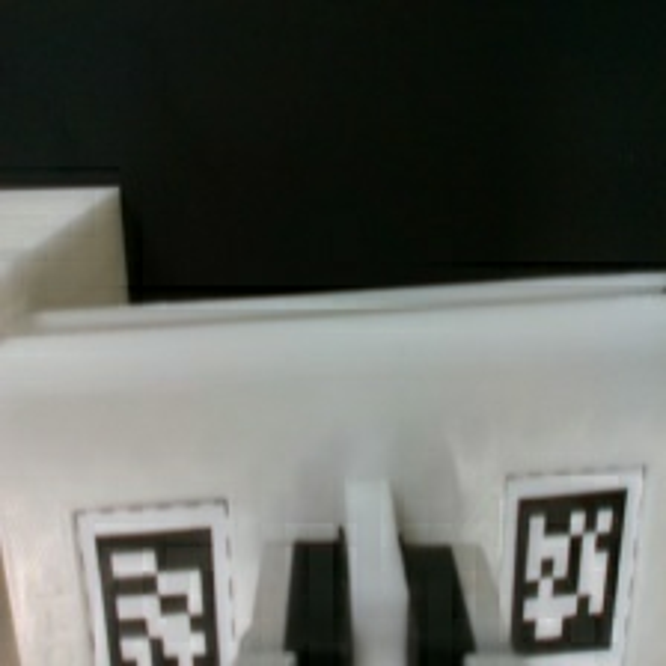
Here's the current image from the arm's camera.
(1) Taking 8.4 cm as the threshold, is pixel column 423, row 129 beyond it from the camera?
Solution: yes
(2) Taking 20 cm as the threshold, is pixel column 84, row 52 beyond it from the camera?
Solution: no
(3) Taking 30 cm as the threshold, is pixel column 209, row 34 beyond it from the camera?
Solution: no
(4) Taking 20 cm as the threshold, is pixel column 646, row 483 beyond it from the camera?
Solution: no
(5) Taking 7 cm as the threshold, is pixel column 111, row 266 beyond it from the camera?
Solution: yes
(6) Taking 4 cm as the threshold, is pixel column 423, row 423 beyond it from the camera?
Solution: yes
